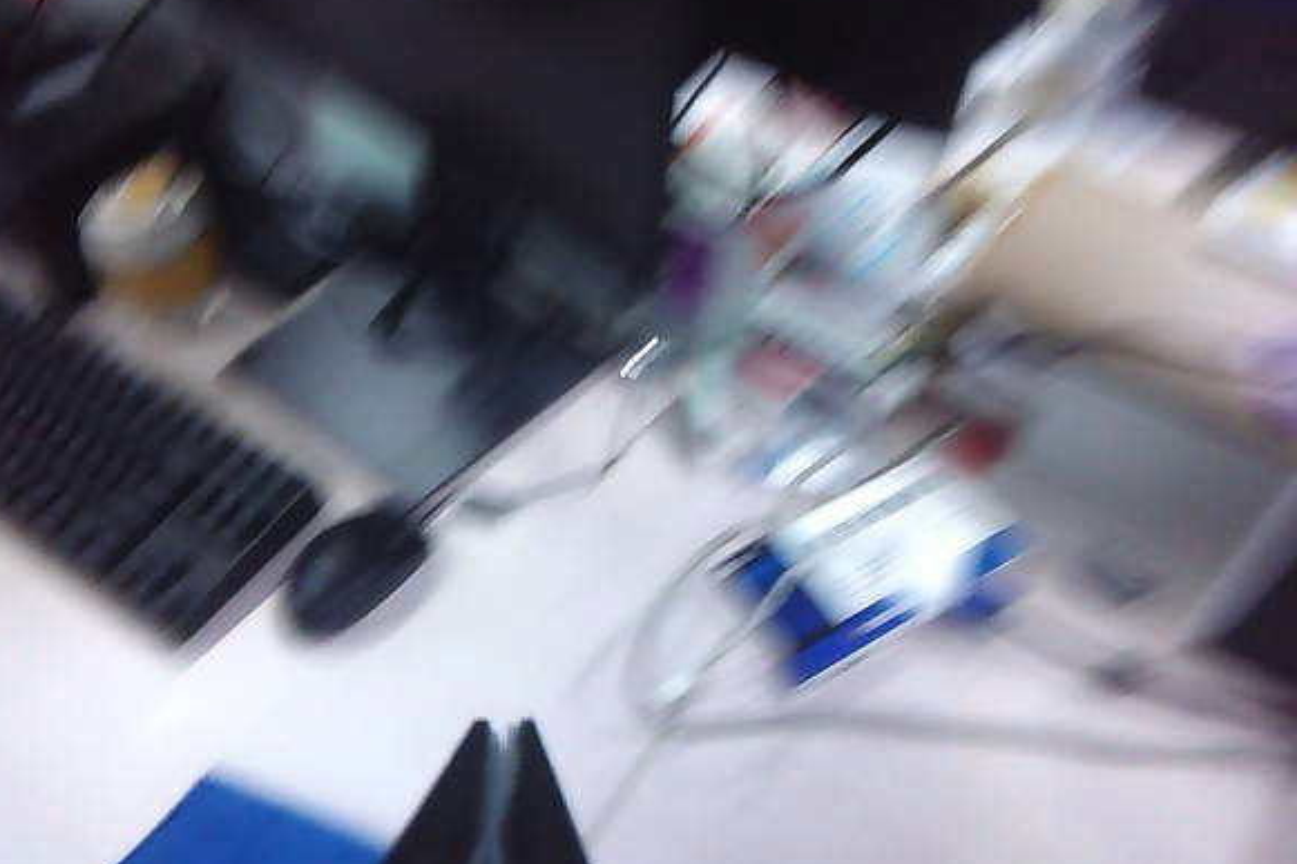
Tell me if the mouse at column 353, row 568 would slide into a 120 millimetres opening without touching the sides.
Yep
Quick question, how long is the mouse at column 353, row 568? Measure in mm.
Looks like 105 millimetres.
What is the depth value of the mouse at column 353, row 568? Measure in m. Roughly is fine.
0.66 metres or so.
